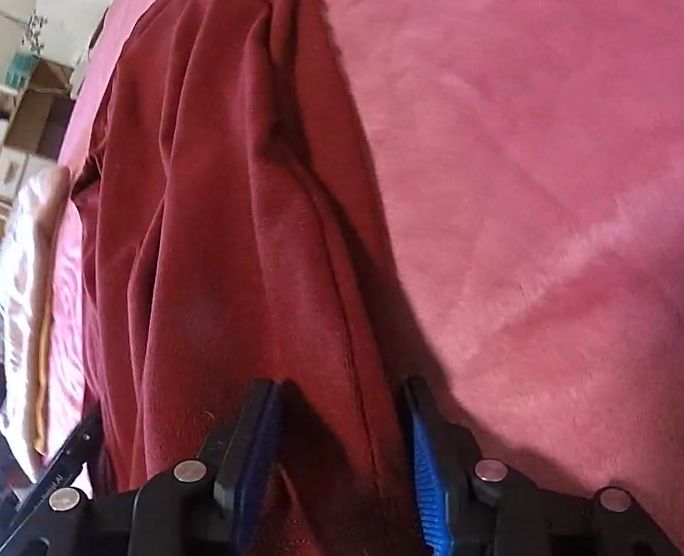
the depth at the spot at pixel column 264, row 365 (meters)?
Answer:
0.13
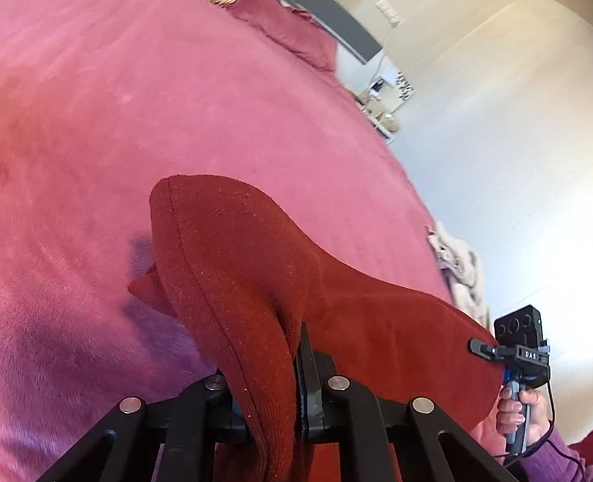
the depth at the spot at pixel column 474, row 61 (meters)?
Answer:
1.20
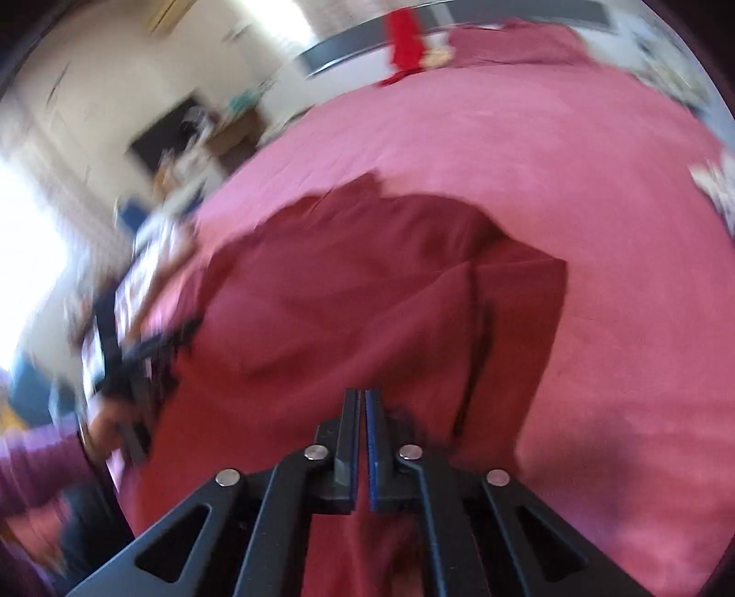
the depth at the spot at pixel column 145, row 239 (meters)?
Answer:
1.09
